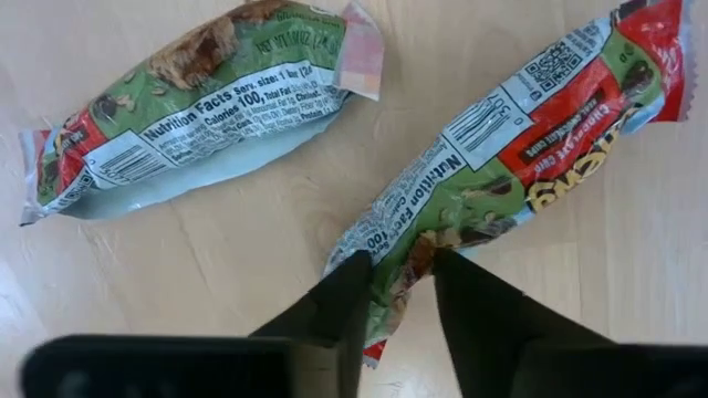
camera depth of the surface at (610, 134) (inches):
3.3
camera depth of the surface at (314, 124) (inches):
4.2
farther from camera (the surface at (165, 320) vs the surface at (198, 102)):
surface at (165, 320)
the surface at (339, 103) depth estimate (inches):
3.9
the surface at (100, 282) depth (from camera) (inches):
6.0
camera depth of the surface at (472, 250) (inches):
4.9
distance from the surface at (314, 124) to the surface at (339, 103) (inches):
0.4
